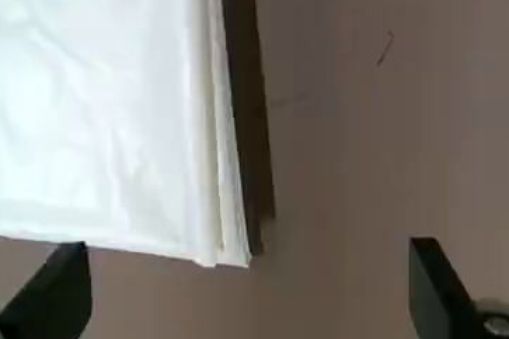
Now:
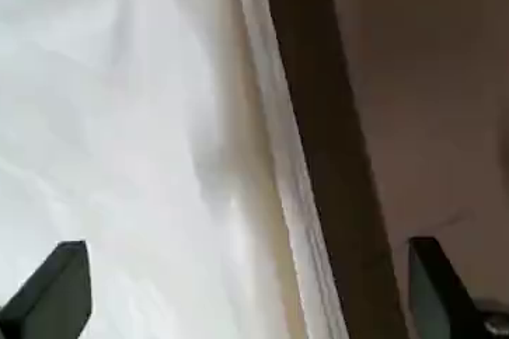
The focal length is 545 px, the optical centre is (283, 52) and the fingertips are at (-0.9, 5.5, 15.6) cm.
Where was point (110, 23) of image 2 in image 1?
out of view
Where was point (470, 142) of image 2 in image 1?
[310, 54]
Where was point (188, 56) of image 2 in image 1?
out of view
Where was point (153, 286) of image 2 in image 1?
[126, 120]
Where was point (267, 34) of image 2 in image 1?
out of view
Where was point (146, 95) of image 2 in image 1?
[143, 10]
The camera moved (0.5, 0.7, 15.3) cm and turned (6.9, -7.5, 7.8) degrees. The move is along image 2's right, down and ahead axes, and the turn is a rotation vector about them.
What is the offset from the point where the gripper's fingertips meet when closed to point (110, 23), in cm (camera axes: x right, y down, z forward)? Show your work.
Same point in image 1: out of view, so can't triangulate
Depth by eye ≈ 18.5 cm
Right of the camera = (x - centre x) * depth / focal length = (110 - 283) * 18.5 / 545 = -5.9 cm
Down from the camera = (y - centre y) * depth / focal length = (23 - 52) * 18.5 / 545 = -1.0 cm
From the fingertips = (right, down, depth) - fingertips = (-5.9, -1.0, 18.5) - (-0.9, 5.5, 15.6) = (-5.0, -6.5, 2.9) cm
Between the fingers? no
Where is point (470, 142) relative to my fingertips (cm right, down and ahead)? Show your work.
Same point in image 1: (310, 54)
Lens distortion: small
Corrected for the turn = (310, 54) rotated by (-6.9, 7.5, -7.8) degrees = (387, 112)
Parallax in x = 387 - 470 = -83 px
Pixels from centre = 387 - 283 = 104 px
Depth = (focal length * move right - pixels from centre * move ahead) / parallax = (545 * 0.5 - 104 * 15.3) / (-83) = (272.5 - 1591.2) / (-83) = -1318.7 / (-83) = 15.9 cm
Right of the camera = (x - centre x) * depth / focal length = (470 - 283) * 15.9 / 545 = 5.5 cm
Down from the camera = (y - centre y) * depth / focal length = (142 - 52) * 15.9 / 545 = 2.6 cm
From the fingertips = (right, down, depth) - fingertips = (5.5, 2.6, 15.9) - (-0.9, 5.5, 15.6) = (6.4, -2.9, 0.3) cm
Between the fingers? no
